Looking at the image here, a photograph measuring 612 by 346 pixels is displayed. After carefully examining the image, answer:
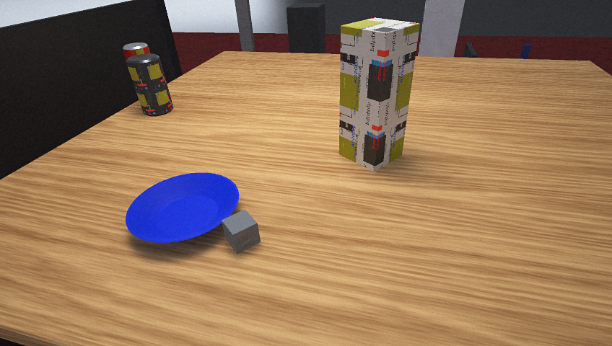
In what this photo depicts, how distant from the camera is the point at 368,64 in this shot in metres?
0.450

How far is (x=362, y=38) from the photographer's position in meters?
0.440

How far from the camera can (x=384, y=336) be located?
1.005 ft

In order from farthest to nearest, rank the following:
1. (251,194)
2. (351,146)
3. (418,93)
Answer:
(418,93) → (351,146) → (251,194)

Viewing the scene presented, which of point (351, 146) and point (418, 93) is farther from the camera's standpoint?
point (418, 93)

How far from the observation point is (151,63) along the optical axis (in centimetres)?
68.8

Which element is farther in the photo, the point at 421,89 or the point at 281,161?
the point at 421,89

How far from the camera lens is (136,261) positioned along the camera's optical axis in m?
0.394

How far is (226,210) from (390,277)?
0.729 feet

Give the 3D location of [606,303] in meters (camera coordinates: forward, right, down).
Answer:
(0.323, 0.291, 0.127)

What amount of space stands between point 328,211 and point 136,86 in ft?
1.710

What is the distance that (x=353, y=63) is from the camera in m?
0.469

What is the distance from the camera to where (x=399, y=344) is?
0.299 metres

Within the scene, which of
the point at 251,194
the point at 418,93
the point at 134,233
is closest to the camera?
the point at 134,233

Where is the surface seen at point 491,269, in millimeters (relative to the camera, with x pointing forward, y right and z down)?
(362, 202, 105)

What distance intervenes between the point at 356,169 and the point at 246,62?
69.9cm

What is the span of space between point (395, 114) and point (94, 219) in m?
0.454

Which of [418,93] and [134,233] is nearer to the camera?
[134,233]

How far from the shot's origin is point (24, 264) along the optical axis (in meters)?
0.397

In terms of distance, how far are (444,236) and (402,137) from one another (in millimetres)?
191

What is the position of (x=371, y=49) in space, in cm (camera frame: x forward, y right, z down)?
(43.7, 8.5, -16.2)

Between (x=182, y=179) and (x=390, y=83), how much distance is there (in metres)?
0.331

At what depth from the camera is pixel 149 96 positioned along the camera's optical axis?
0.717 metres
